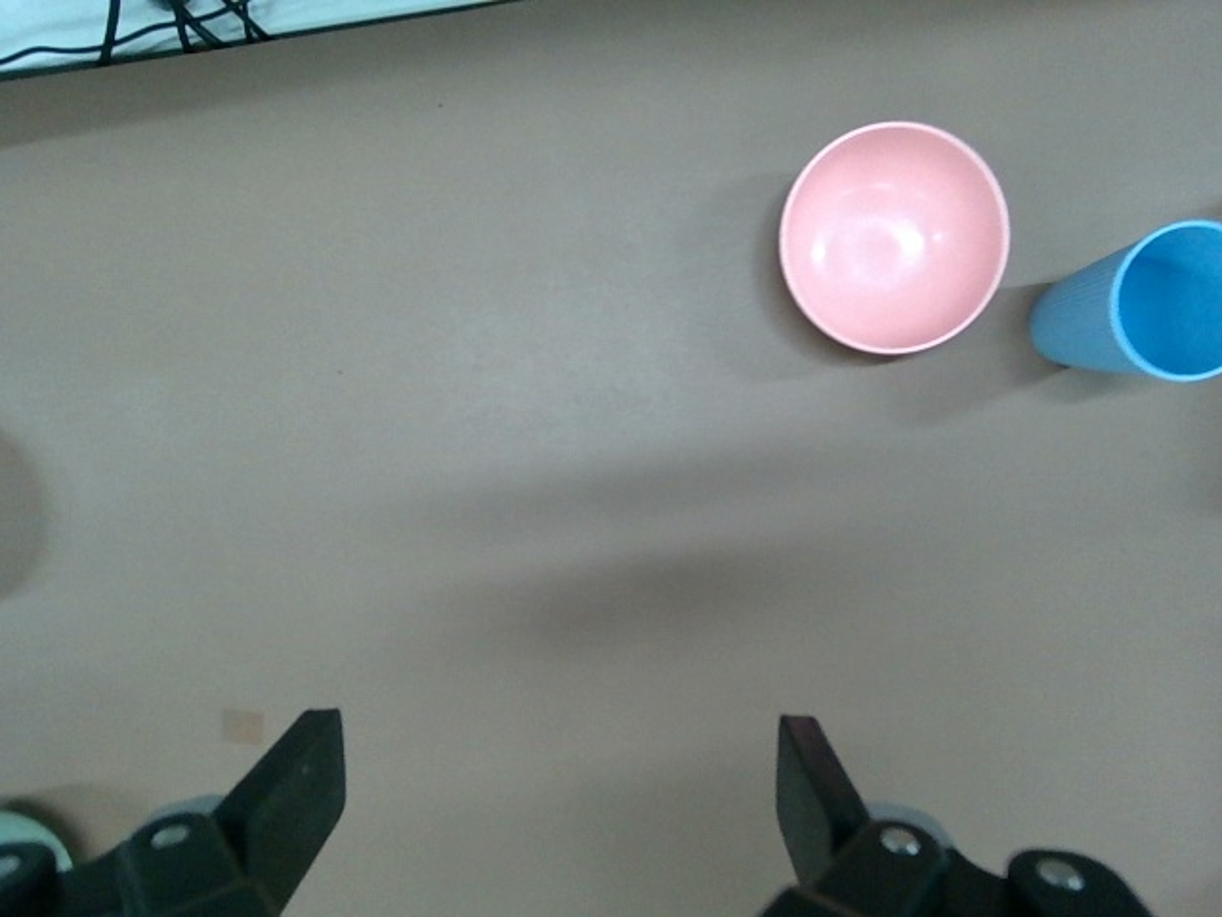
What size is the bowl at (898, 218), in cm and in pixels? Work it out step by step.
Physical span ≈ 13.6 cm
Opposite edges: (894, 123), (894, 354)
Span in the image = 354 - 123 = 231 px
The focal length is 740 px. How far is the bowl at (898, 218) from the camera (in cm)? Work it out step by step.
Distance from the camera = focal length · physical span / span in the image = 740 · 13.6 / 231 = 43.6 cm
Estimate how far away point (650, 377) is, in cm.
49.6
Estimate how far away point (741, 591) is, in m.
0.51
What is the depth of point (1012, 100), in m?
0.48
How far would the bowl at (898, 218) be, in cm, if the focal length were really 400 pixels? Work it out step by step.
Distance from the camera = focal length · physical span / span in the image = 400 · 13.6 / 231 = 23.5 cm
